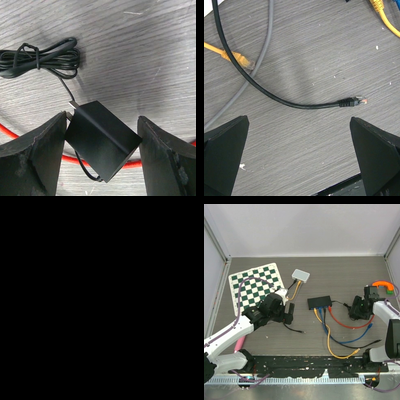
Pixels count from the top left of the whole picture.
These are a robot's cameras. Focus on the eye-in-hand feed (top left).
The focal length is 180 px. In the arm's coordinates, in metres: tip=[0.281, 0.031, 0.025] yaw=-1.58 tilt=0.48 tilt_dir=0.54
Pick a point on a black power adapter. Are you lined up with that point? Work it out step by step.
Black power adapter: pixel (101, 140)
Going straight down, the gripper lands at: (102, 118)
Gap right in the picture ≈ 0.009 m
Gap up in the picture ≈ 0.005 m (as if seen from straight overhead; perspective puts the point's pixel below the landing spot)
Picture right, in the arm's axes = (cos(yaw), sin(yaw)) = (cos(-1.58), sin(-1.58)) = (-0.009, -1.000)
Picture up, in the arm's axes = (-sin(yaw), cos(yaw)) = (1.000, -0.009)
Move = gap right × picture right + gap up × picture up = 0.009 × (-0.009, -1.000) + 0.005 × (1.000, -0.009) = (0.005, -0.009) m
New position = tip + move = (0.281, 0.031) + (0.005, -0.009) = (0.286, 0.022) m
Distance to move = √(0.005² + (-0.009)²) = 0.010 m
Lined up (within 0.02 m)? 0.010 < 0.02, so yes
